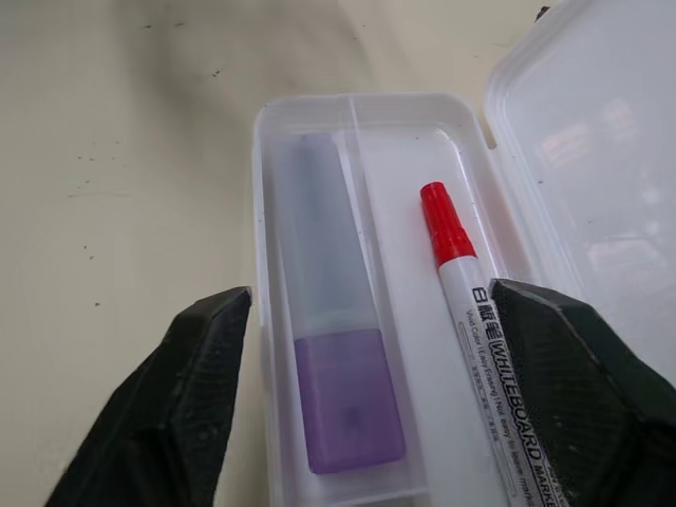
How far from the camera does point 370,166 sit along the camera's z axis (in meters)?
0.165

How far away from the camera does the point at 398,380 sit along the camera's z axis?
12.9 cm

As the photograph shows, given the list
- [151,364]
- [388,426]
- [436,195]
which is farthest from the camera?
[436,195]

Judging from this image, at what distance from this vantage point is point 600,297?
0.124 meters

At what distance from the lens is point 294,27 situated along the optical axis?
207mm

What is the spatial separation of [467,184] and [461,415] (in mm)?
89

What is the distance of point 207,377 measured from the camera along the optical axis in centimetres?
7.1

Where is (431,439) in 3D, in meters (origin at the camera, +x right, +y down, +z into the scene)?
(0.029, 0.054, 0.121)

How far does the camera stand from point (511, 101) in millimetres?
158

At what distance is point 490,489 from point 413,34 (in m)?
0.207

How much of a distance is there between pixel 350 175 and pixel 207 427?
0.373ft

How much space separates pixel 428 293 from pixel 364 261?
0.080 feet

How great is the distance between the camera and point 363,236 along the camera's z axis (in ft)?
0.497

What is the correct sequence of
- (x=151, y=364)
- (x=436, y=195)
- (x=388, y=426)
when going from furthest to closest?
(x=436, y=195), (x=388, y=426), (x=151, y=364)

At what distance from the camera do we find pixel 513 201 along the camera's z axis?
151mm

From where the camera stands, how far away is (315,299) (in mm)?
128

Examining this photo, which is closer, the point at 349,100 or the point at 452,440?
the point at 452,440

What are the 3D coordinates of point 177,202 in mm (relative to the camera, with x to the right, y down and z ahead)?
(-56, -19, 151)

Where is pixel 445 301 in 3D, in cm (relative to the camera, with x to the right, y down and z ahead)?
(3.9, 1.6, 14.4)

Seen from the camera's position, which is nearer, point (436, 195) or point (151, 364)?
point (151, 364)

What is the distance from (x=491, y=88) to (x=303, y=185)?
8.5cm

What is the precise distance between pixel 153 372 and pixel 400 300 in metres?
0.092
